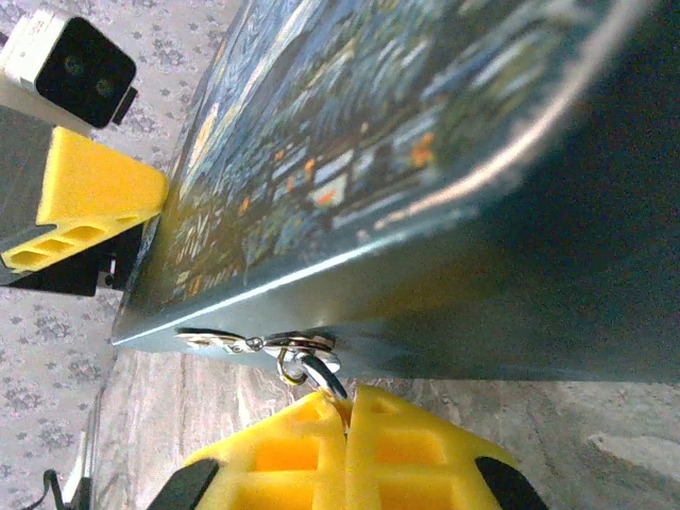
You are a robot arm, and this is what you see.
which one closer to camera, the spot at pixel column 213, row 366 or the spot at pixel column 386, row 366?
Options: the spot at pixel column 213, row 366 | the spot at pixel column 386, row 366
the spot at pixel column 386, row 366
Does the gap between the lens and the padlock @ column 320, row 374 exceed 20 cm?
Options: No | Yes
No
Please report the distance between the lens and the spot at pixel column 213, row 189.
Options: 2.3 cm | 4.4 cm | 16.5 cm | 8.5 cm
8.5 cm
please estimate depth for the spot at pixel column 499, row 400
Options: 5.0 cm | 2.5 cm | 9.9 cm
9.9 cm
